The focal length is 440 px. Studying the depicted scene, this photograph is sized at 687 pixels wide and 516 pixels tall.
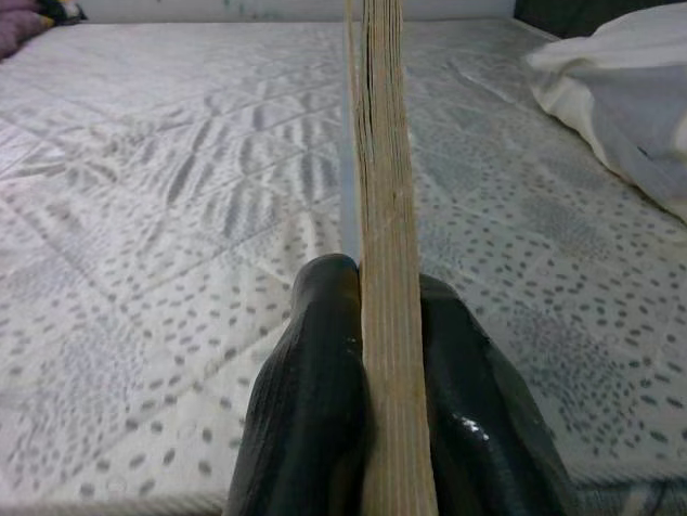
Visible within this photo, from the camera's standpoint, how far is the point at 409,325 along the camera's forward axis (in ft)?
0.22

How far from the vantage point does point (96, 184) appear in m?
0.48

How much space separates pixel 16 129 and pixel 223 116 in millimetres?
283

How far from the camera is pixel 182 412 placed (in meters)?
0.26

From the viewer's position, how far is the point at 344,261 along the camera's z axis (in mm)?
84

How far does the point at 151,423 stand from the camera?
25.0cm

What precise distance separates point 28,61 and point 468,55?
939 mm

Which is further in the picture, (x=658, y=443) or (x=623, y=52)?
(x=623, y=52)

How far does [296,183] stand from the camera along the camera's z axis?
47.8cm

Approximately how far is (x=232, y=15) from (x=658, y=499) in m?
1.43

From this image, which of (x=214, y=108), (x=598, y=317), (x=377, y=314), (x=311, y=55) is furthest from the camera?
(x=311, y=55)

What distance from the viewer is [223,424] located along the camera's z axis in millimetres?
250

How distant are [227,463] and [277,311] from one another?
11.4cm

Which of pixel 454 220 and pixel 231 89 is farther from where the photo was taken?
pixel 231 89

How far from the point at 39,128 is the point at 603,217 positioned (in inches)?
28.47

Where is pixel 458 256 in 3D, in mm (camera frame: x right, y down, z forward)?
(99, -1, 376)

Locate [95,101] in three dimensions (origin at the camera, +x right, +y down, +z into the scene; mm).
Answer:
(-399, -253, 706)

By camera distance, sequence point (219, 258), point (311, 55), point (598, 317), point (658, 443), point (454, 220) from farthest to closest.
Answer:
point (311, 55)
point (454, 220)
point (219, 258)
point (598, 317)
point (658, 443)

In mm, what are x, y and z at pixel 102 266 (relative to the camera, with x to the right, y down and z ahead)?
(-199, 7, 363)

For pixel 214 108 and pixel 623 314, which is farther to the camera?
pixel 214 108

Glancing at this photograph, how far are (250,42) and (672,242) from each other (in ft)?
3.19

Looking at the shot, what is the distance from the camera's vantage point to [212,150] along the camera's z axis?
548 mm

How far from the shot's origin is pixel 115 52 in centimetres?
97.0
